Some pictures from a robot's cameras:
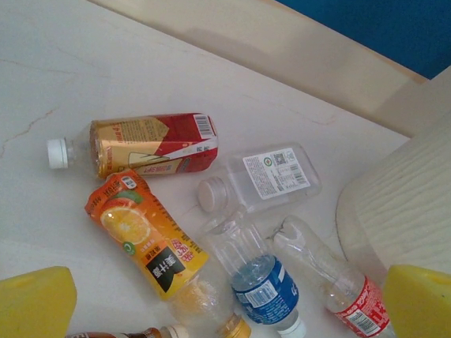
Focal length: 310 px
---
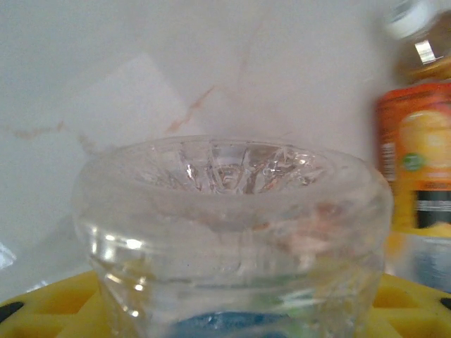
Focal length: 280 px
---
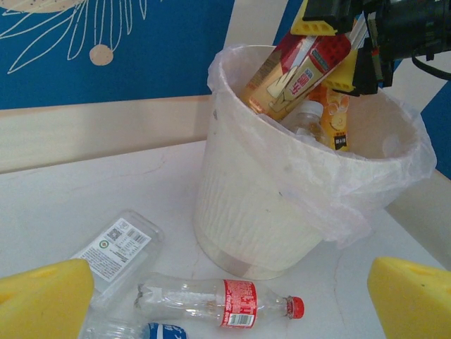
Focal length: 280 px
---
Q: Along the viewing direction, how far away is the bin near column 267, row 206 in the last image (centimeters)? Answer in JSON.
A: {"answer_cm": 31.4}
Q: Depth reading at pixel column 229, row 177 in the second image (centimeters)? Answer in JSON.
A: {"answer_cm": 20.0}
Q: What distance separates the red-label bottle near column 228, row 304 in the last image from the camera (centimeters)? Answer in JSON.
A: {"answer_cm": 37.0}
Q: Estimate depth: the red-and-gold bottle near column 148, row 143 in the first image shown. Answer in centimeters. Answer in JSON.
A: {"answer_cm": 33.2}
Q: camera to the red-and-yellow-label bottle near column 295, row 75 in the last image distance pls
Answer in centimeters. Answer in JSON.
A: {"answer_cm": 31.7}
